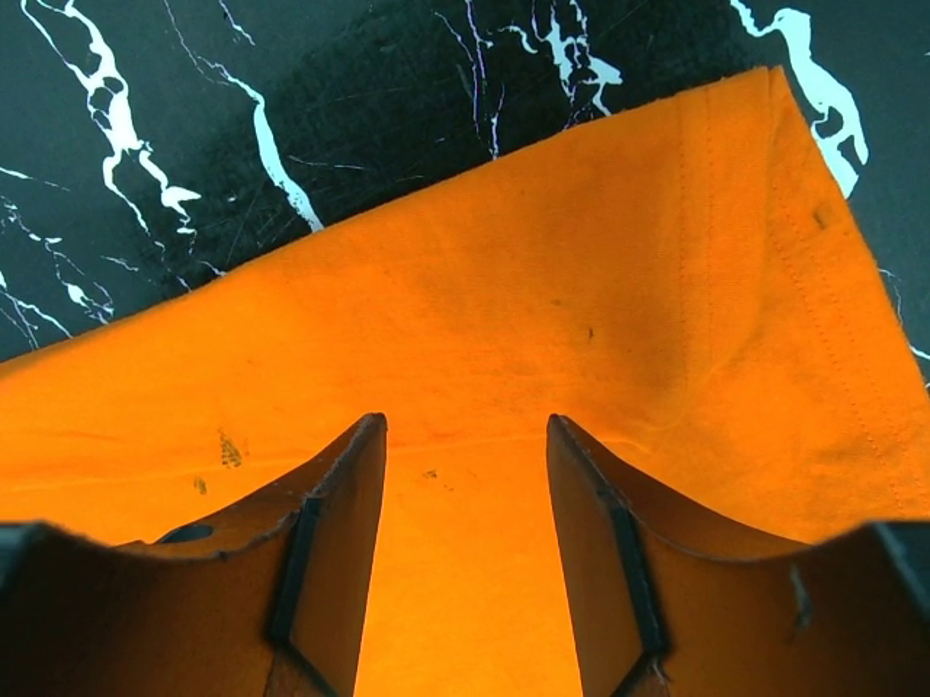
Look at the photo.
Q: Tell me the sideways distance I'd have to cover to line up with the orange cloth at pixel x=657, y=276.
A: right 2.1 inches
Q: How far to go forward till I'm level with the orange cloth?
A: approximately 1.4 inches
